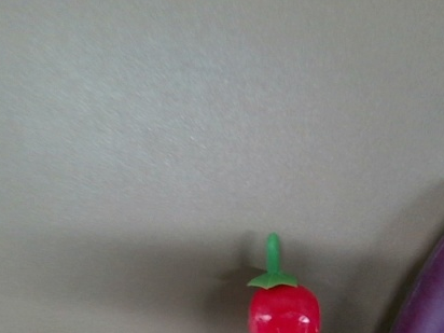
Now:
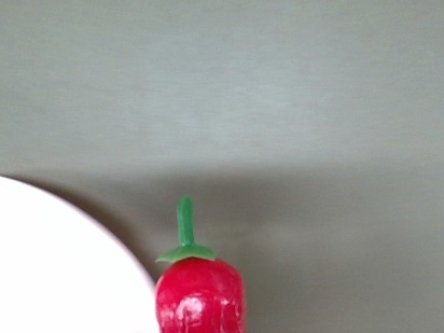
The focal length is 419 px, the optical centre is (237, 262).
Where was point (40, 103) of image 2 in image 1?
out of view
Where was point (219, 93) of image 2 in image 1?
out of view
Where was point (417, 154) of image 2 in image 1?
out of view
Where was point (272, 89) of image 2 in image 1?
out of view
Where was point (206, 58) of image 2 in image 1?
out of view
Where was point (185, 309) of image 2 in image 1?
moved
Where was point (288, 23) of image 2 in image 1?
out of view
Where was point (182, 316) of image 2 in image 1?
moved
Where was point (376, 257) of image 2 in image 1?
out of view
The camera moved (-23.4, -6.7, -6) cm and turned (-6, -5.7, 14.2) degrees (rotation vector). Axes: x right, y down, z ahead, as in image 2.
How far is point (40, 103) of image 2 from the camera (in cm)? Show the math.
In image 1: out of view, so can't triangulate
Depth by eye ~ 19.9 cm
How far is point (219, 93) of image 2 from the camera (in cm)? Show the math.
In image 1: out of view, so can't triangulate
Depth by eye ~ 20.0 cm
